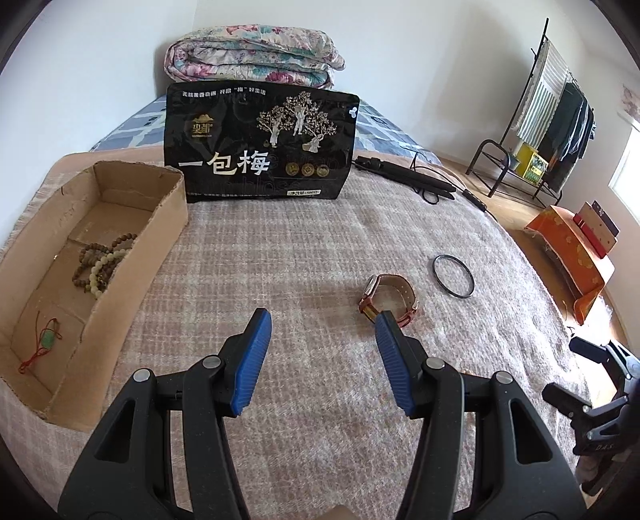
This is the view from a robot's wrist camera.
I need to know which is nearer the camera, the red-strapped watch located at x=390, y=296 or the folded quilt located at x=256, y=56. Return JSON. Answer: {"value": "red-strapped watch"}
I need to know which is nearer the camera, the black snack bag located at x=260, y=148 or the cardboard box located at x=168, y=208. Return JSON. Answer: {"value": "cardboard box"}
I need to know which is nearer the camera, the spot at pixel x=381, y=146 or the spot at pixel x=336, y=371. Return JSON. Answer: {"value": "spot at pixel x=336, y=371"}
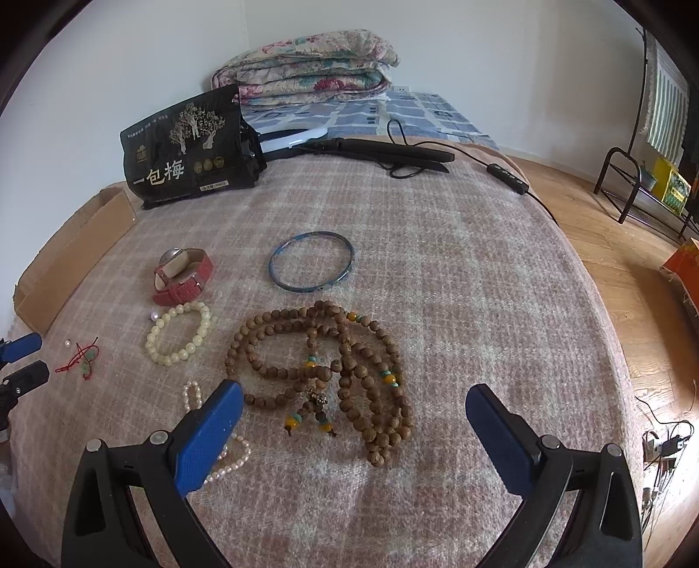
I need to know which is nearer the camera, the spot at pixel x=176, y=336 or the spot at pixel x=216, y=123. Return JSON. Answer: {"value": "spot at pixel x=176, y=336"}
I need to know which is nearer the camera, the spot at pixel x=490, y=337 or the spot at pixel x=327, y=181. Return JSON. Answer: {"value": "spot at pixel x=490, y=337"}
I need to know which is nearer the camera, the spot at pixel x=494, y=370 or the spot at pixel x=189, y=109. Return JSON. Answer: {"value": "spot at pixel x=494, y=370"}
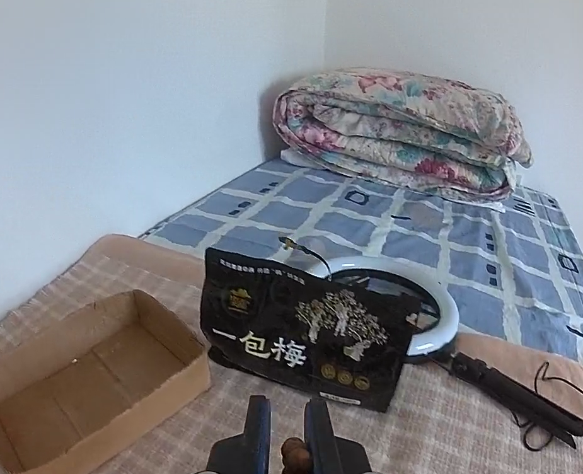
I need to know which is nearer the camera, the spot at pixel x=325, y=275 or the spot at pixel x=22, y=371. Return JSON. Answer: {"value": "spot at pixel x=22, y=371"}
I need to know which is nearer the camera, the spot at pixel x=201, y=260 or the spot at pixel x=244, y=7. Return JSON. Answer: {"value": "spot at pixel x=201, y=260"}
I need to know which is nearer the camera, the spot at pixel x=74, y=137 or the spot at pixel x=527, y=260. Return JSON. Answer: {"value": "spot at pixel x=74, y=137"}
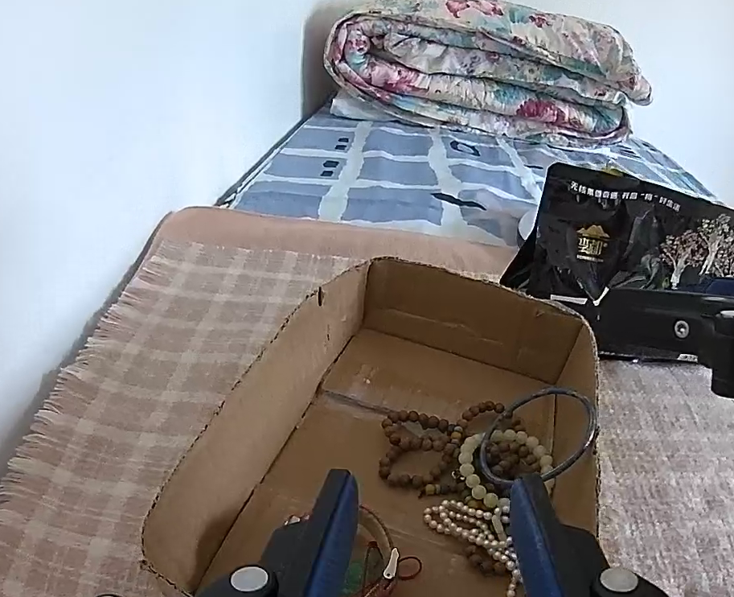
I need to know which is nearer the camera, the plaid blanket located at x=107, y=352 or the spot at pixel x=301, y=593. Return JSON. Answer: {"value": "spot at pixel x=301, y=593"}
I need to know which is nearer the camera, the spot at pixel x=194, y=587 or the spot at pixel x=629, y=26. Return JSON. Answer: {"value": "spot at pixel x=194, y=587"}
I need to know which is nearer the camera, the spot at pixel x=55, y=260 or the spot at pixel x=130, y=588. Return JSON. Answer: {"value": "spot at pixel x=130, y=588"}
